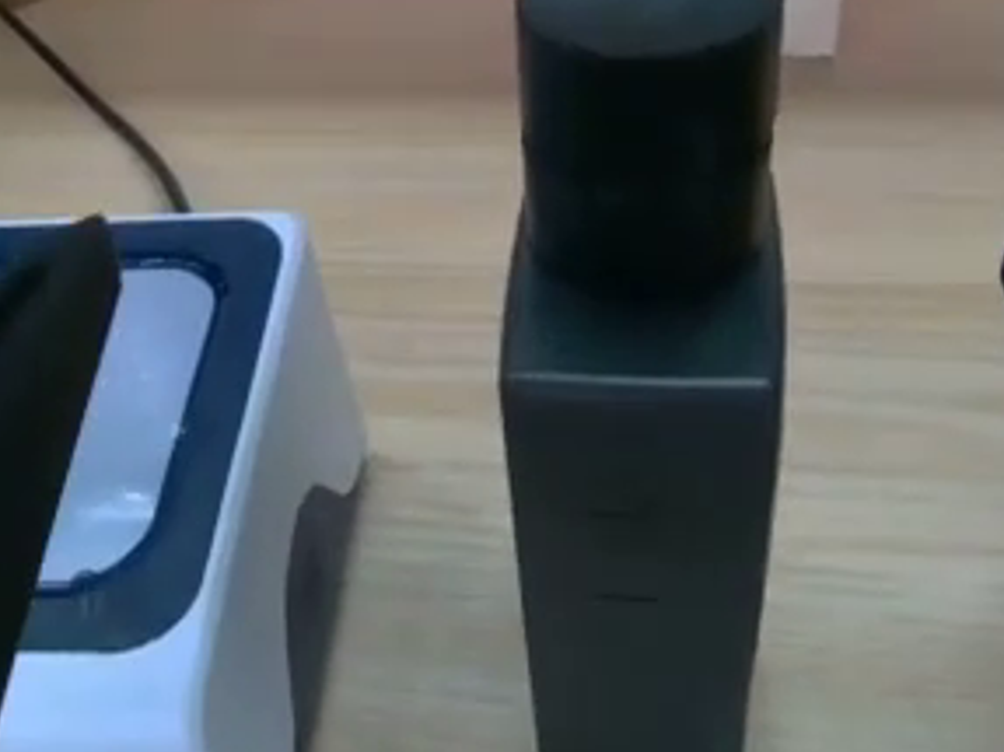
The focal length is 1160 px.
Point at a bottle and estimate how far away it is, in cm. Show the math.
Pixel: (641, 355)
Edge pixels: (502, 358), (781, 358)
Apparent size = 781 - 502 = 279 px
Physical size ≈ 3.3 cm
Depth = focal length · physical size / apparent size = 1160 · 3.3 / 279 = 13.7 cm
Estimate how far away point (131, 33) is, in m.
0.457
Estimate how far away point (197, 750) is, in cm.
16.2
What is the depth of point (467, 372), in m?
0.290
